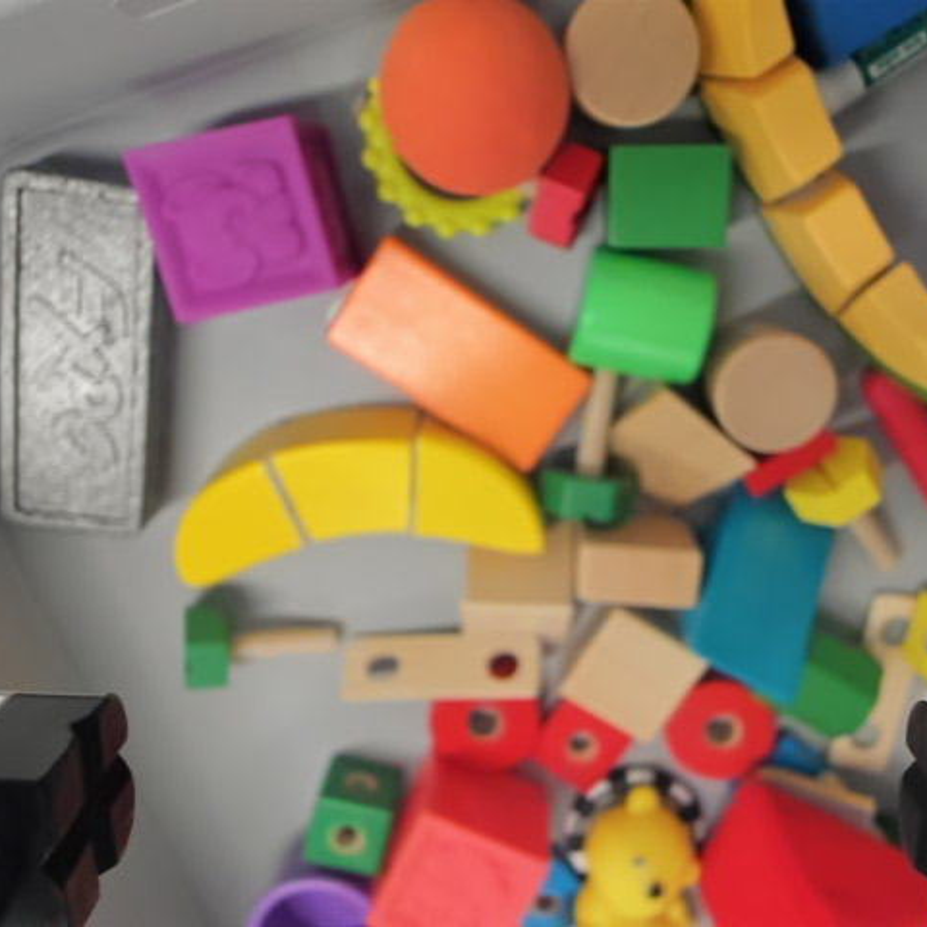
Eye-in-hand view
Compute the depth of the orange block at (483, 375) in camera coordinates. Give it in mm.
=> 362 millimeters, roughly.
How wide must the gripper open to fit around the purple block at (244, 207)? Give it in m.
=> I'd put it at 0.065 meters.
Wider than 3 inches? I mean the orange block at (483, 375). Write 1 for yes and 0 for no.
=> 0
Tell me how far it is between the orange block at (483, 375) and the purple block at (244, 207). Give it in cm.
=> Best guess: 10.0 centimeters.
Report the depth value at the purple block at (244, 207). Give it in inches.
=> Estimated at 12.4 inches.
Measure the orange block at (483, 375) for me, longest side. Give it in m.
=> Best guess, 0.091 meters.
